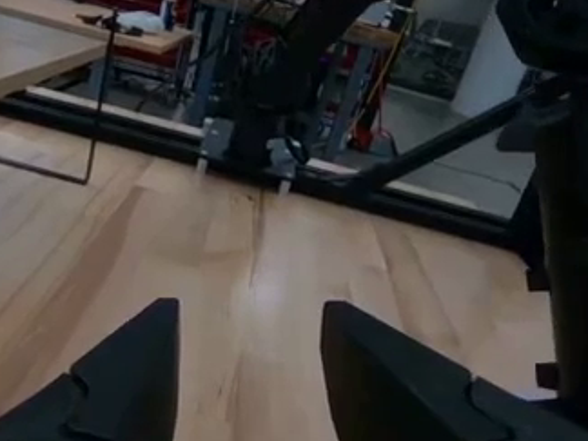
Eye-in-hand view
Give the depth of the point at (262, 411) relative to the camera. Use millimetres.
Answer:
Around 367mm.
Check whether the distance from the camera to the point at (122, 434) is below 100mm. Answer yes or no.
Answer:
yes
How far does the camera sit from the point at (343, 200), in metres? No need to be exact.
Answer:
0.76m, roughly.
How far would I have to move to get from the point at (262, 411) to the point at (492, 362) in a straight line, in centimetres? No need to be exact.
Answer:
roughly 23cm
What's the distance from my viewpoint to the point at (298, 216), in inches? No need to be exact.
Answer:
Looks like 27in.
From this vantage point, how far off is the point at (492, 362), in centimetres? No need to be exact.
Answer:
That's 51cm.
